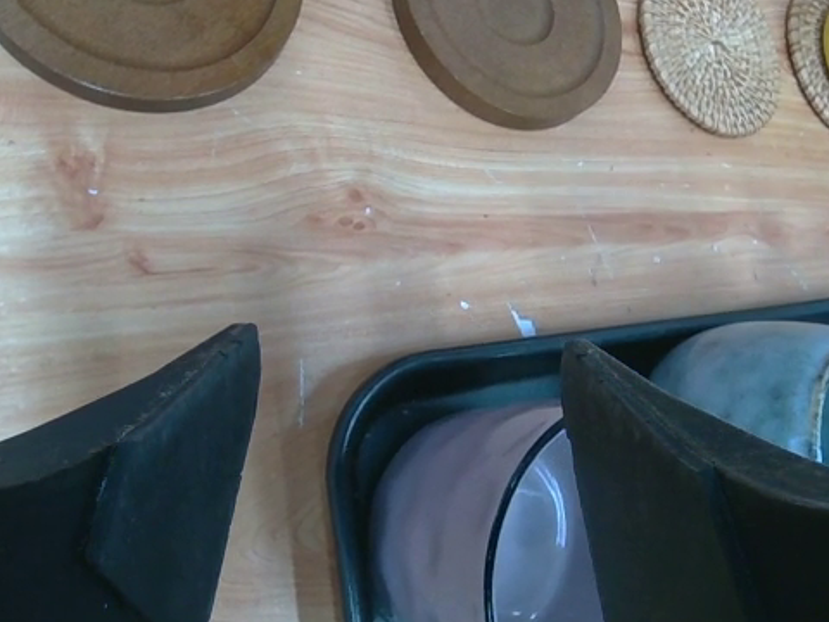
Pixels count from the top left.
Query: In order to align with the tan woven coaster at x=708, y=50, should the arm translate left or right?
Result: right
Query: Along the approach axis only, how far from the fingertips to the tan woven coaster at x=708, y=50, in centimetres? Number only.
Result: 22.2
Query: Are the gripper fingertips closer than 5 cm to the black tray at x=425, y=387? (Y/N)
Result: N
